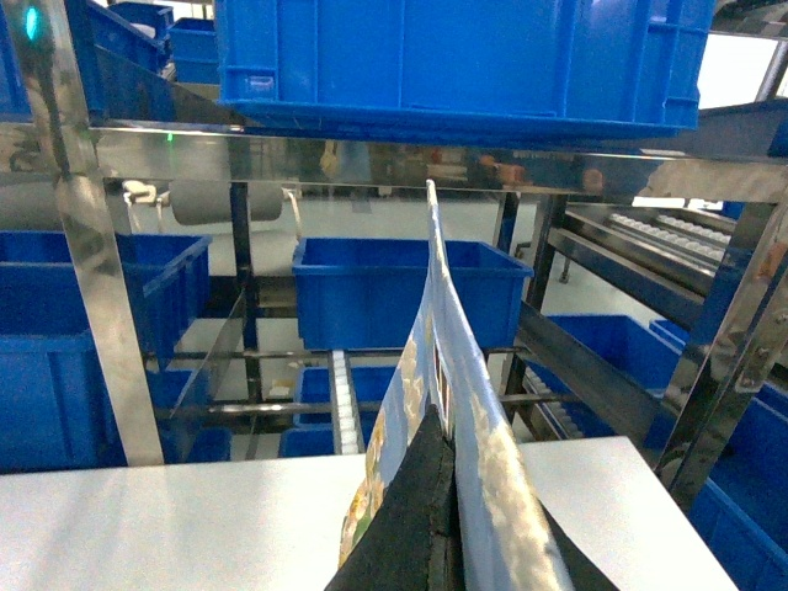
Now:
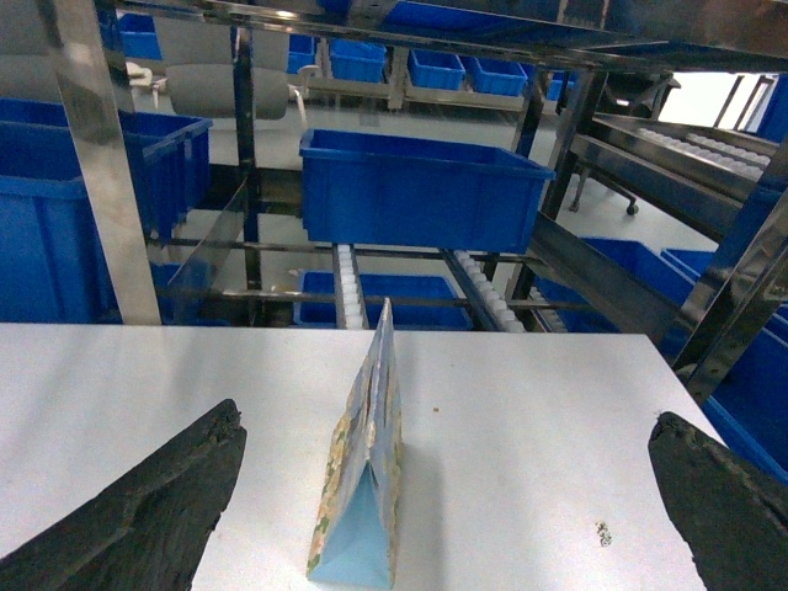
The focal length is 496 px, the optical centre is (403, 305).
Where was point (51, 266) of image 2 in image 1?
[61, 413]
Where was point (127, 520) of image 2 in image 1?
on the gripper
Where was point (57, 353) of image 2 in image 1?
[64, 504]
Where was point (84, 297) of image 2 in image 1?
[90, 437]
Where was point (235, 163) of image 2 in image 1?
[233, 270]
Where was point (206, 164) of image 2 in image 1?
[206, 277]
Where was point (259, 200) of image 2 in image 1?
[257, 306]
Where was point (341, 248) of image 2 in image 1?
[336, 354]
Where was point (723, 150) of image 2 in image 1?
[691, 231]
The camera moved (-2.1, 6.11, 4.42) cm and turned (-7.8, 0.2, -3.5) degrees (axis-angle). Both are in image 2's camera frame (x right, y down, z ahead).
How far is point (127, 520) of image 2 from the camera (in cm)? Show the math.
In image 1: it moves with the camera, so can't triangulate
Depth by eye ≈ 6.7 cm
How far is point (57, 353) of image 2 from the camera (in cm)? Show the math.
In image 1: (64, 504)
Lens distortion: small
Without the rotation = (64, 504) rotated by (7.8, -0.2, 3.5) degrees = (66, 410)
Disparity in y = 410 - 353 = 57 px
Pixels from centre = 410 - 305 = 105 px
Depth = (focal length × move down - pixels from centre × move ahead) / disparity = (496 × 6.11 - 105 × 4.42) / 57 = (3030.56 - 464.1) / 57 = 2566.46 / 57 = 45.0 cm
